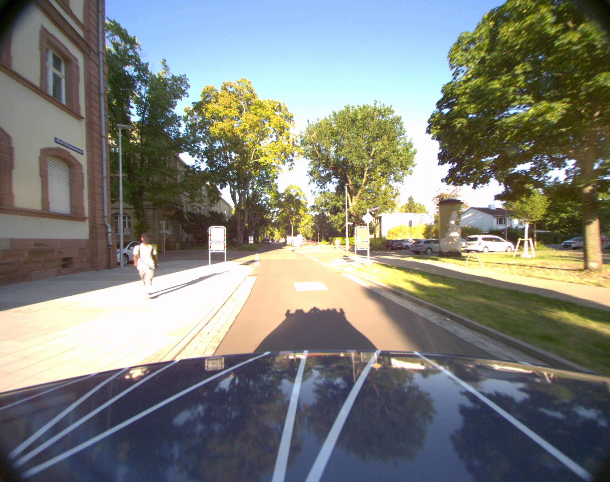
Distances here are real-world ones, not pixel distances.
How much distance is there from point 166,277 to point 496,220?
186 ft

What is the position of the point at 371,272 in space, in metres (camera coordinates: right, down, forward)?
(3.24, 1.46, 10.71)

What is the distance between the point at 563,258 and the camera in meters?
14.4

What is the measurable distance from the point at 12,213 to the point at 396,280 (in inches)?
514

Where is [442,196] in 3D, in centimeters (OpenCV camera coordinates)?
(3858, -1331, 6050)

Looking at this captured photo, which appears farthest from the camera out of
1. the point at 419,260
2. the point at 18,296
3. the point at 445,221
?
the point at 445,221

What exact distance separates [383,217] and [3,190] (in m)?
40.8

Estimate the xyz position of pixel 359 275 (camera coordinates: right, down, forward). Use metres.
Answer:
(2.50, 1.51, 10.14)

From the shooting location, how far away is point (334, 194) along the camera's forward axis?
130 feet

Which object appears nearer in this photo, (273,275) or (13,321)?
(13,321)

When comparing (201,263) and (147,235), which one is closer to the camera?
(201,263)

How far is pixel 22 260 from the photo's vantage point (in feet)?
23.0

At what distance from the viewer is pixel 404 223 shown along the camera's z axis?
4026 cm

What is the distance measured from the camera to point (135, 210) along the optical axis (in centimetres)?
2877

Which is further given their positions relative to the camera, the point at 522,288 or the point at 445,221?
the point at 445,221

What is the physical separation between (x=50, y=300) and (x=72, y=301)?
0.67 m

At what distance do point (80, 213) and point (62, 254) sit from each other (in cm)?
189

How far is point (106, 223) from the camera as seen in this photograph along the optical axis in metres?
10.4

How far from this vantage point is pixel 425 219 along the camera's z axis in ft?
134

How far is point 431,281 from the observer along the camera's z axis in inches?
314

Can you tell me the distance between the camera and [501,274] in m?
8.99

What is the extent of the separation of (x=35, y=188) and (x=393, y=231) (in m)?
36.6

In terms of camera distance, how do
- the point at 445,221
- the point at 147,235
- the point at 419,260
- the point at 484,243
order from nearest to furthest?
1. the point at 419,260
2. the point at 445,221
3. the point at 484,243
4. the point at 147,235
